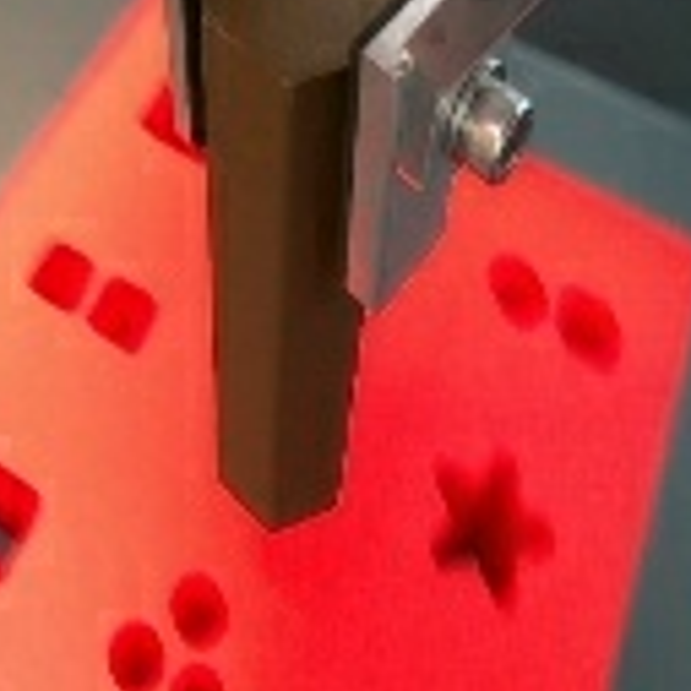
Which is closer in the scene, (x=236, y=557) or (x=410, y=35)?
(x=410, y=35)

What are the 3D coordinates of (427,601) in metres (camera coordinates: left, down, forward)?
(-0.023, 0.055, 0.246)

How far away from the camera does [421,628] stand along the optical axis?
0.243 meters

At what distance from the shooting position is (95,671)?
226mm

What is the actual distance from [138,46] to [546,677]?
0.747ft

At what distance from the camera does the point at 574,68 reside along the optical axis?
41.9 cm

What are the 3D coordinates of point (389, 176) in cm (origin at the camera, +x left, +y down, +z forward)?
(-0.6, -1.7, 11.8)

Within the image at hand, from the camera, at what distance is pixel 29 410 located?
25.7 centimetres

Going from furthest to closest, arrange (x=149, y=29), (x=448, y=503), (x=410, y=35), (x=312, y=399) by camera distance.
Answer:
(x=149, y=29) > (x=448, y=503) > (x=312, y=399) > (x=410, y=35)

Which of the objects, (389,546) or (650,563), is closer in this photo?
(389,546)

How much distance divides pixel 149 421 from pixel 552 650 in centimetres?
12.8

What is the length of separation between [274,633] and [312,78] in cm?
15.0

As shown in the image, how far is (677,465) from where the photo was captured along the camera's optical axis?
0.334 m

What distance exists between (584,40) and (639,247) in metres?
0.128

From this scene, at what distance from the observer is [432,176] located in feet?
0.399

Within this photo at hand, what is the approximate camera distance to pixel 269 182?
5.05 inches

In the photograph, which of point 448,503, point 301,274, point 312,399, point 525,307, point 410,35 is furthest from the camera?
point 525,307

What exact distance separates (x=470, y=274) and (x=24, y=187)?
0.523 feet

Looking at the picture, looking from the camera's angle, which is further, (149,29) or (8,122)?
(8,122)

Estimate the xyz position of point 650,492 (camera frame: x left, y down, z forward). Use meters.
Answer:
(-0.092, 0.034, 0.270)

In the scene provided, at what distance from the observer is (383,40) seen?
4.34 inches

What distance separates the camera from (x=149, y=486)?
0.824ft

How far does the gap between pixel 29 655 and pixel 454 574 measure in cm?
12.1
